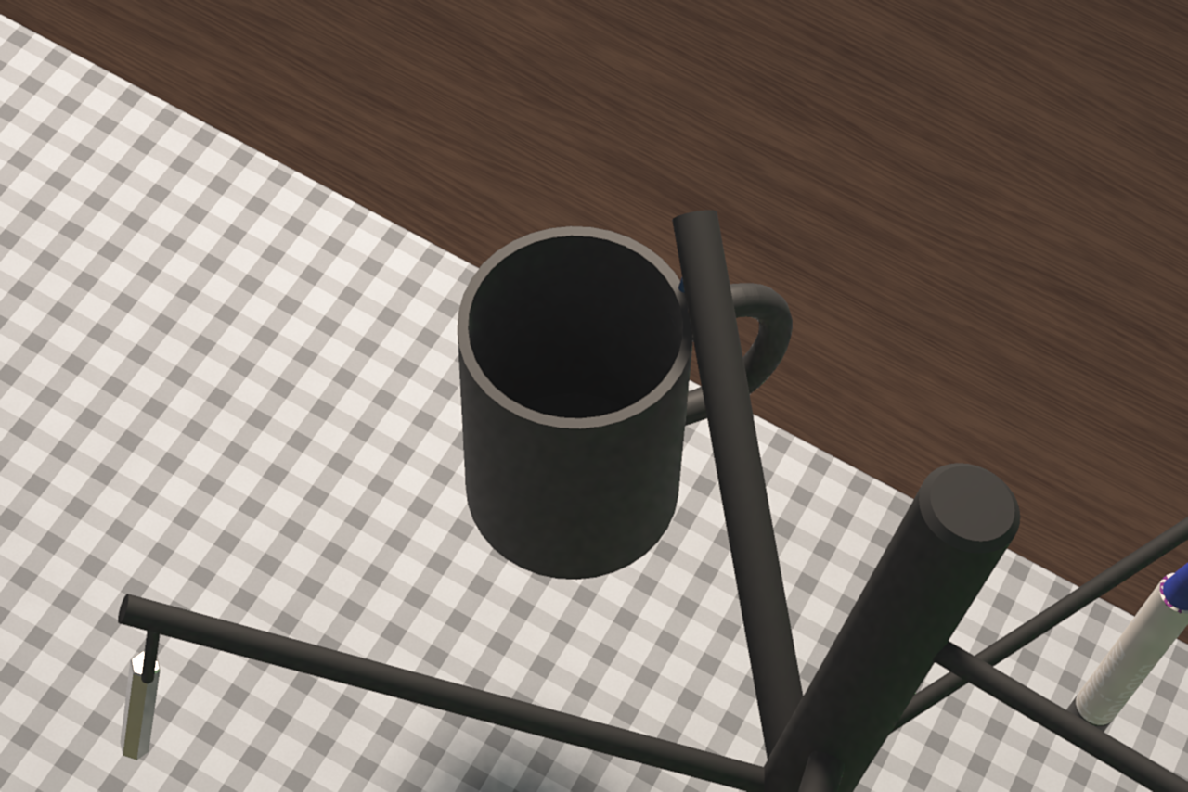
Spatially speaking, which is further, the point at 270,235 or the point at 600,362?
the point at 270,235

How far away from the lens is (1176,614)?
0.800 m

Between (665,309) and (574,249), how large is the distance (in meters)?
0.031

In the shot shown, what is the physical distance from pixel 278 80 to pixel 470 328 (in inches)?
56.20

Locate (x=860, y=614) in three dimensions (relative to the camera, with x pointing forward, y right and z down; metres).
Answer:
(0.640, 0.063, 0.052)

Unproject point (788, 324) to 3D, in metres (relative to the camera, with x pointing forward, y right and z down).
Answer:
(0.794, 0.057, -0.021)

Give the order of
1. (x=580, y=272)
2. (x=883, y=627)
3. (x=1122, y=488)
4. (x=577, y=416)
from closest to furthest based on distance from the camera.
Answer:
1. (x=883, y=627)
2. (x=580, y=272)
3. (x=577, y=416)
4. (x=1122, y=488)

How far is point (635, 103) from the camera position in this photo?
2216 millimetres

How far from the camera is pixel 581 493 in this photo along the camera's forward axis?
76.9 cm

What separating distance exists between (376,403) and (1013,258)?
130.4cm

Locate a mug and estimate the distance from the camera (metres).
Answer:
(585, 360), 0.828 metres

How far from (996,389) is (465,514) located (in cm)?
122.3

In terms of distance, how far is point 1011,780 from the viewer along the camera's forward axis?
93.9 centimetres

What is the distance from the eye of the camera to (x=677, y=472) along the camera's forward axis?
804 millimetres

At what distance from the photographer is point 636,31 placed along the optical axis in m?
2.261

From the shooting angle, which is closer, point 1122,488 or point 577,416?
point 577,416

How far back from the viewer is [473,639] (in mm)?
928

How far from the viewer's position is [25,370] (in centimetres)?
95.3
